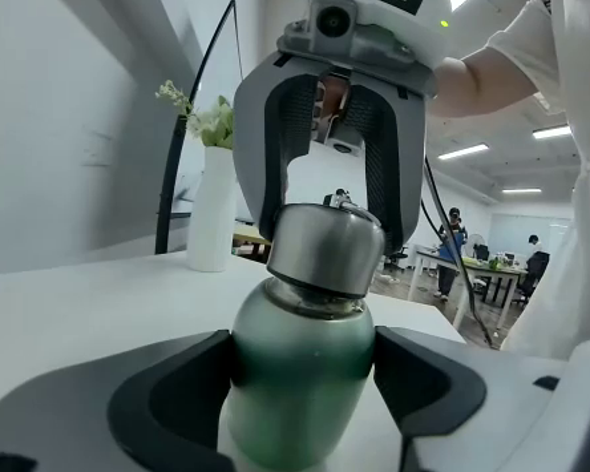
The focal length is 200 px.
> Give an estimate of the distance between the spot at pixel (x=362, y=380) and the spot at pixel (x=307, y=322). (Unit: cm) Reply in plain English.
Around 5 cm, point to point.
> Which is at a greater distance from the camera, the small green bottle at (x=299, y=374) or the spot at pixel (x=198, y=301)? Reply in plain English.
The spot at pixel (x=198, y=301) is deeper.
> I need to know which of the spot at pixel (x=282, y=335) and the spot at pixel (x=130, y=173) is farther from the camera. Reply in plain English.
The spot at pixel (x=130, y=173), I'd say.
